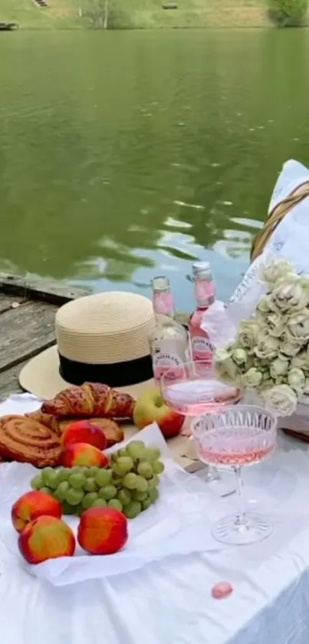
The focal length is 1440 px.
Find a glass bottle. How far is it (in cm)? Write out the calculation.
Pixel: (166, 331)
Edge pixels: (161, 275), (175, 374)
Span in the image = √((175 − 161)² + (374 − 275)²) = 100 px
Real span ≈ 13.6 cm
Depth = focal length × real span ÷ span in the image = 1440 × 13.6 ÷ 100 = 195.8 cm
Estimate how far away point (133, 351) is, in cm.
214.1
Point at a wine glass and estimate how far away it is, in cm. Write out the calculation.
Pixel: (234, 454)
Edge pixels: (234, 406), (241, 544)
Span in the image = √((241 − 234)² + (544 − 406)²) = 138 px
Real span ≈ 16.0 cm
Depth = focal length × real span ÷ span in the image = 1440 × 16.0 ÷ 138 = 167.0 cm
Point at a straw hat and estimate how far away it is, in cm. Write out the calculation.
Pixel: (96, 345)
Edge pixels: (21, 385), (154, 318)
Span in the image = √((154 − 21)² + (385 − 318)²) = 149 px
Real span ≈ 22.4 cm
Depth = focal length × real span ÷ span in the image = 1440 × 22.4 ÷ 149 = 216.5 cm
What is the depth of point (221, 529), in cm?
164.7
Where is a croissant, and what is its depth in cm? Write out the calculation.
Pixel: (90, 402)
Edge pixels: (44, 402), (134, 403)
Span in the image = √((134 − 44)² + (403 − 402)²) = 90 px
Real span ≈ 12.1 cm
Depth = focal length × real span ÷ span in the image = 1440 × 12.1 ÷ 90 = 193.6 cm
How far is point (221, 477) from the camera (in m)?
1.755
